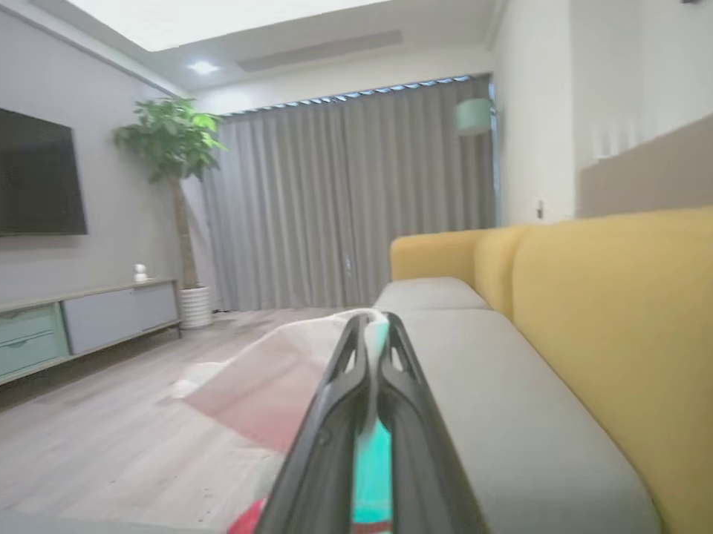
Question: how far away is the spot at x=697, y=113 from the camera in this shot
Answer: It's 112.8 centimeters away.

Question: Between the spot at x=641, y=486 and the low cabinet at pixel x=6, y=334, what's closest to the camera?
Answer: Looks like the spot at x=641, y=486.

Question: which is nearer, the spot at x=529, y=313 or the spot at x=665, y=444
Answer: It's the spot at x=665, y=444.

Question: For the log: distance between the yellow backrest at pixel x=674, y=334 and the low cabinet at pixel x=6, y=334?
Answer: I'd say 247.0 centimeters.

